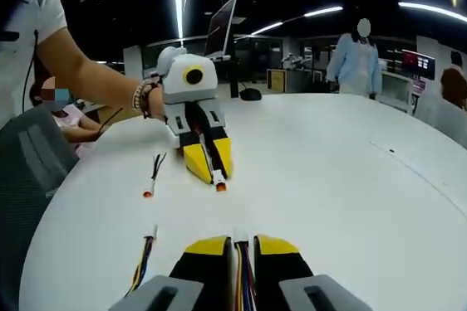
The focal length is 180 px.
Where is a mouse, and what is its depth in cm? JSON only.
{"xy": [249, 94], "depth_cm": 55.1}
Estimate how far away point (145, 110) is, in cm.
27.1
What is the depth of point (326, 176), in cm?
19.0
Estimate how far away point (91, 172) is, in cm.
22.3
